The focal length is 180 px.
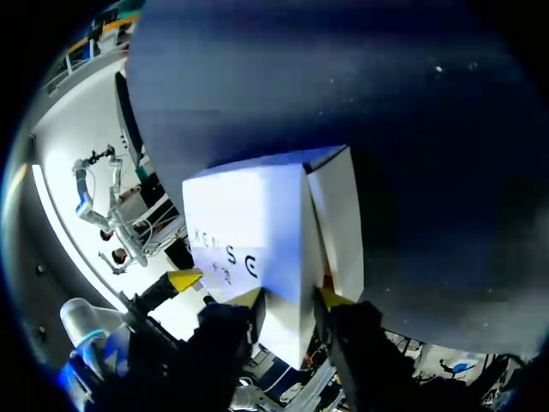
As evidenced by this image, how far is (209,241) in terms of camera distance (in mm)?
156

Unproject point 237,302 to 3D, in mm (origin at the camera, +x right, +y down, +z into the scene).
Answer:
(-28, 46, 90)

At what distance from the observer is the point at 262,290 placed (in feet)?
0.371

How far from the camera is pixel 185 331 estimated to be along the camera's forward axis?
9.261 ft

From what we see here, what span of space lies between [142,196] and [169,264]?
1470mm

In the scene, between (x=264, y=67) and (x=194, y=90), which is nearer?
(x=264, y=67)

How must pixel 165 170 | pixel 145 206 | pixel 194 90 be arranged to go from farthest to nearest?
pixel 145 206, pixel 165 170, pixel 194 90

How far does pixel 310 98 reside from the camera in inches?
3.38

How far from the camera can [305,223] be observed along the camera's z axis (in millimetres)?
84

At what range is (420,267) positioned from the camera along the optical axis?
10.3 centimetres

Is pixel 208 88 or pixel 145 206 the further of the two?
pixel 145 206

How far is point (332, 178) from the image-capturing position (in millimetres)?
83

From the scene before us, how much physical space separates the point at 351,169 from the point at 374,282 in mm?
111

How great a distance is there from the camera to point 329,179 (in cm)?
8.2

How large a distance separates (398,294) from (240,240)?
14.8cm

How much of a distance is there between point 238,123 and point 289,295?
0.453 ft

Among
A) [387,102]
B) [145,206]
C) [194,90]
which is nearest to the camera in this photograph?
[387,102]

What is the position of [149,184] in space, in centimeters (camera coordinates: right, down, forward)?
(-195.5, -51.4, 197.5)

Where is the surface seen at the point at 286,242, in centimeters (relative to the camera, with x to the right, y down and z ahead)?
(0.0, 1.1, 9.0)

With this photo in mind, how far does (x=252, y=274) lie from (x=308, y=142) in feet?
0.312

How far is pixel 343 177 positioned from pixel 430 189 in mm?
50

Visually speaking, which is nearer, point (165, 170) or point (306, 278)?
point (306, 278)

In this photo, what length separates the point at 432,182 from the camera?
0.229 ft
